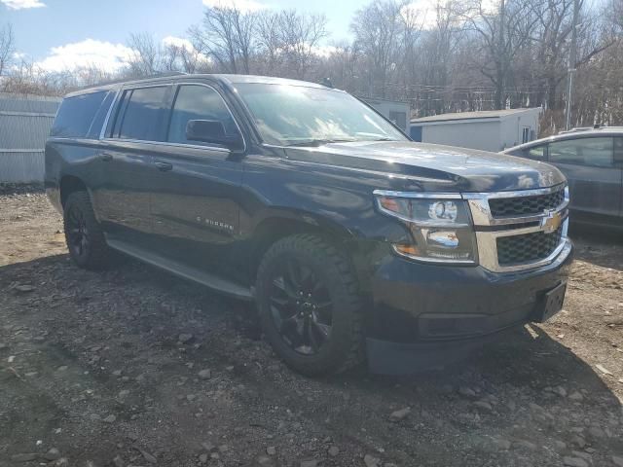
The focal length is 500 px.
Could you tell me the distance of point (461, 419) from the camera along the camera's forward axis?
2775mm

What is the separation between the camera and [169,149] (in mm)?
4066

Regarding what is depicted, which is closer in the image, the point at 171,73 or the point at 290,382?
the point at 290,382

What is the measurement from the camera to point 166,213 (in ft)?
13.5

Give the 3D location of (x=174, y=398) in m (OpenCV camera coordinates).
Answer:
(-0.81, 0.98, 2.98)

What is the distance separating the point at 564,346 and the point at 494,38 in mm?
47719

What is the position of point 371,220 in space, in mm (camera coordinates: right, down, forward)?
(323, -71, 2699)

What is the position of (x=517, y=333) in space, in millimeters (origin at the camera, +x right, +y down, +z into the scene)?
(1555, 754, 3775)

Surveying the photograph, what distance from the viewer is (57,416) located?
2.79 metres

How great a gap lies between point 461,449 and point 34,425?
226 centimetres

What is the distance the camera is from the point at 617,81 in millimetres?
39750

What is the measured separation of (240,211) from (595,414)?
2.46 meters

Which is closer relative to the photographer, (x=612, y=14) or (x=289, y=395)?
(x=289, y=395)

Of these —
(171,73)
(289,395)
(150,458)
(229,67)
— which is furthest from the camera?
(229,67)

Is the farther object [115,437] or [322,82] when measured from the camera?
[322,82]

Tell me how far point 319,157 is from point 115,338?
83.8 inches

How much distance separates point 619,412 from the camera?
2.84 meters

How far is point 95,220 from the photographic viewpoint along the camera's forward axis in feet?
17.0

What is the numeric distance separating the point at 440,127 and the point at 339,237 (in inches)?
1154

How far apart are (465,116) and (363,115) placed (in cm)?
2776

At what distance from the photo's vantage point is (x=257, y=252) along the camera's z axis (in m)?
3.47

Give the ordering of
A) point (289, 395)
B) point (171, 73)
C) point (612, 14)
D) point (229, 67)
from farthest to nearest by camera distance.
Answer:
point (229, 67)
point (612, 14)
point (171, 73)
point (289, 395)

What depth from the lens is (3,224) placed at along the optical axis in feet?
28.2
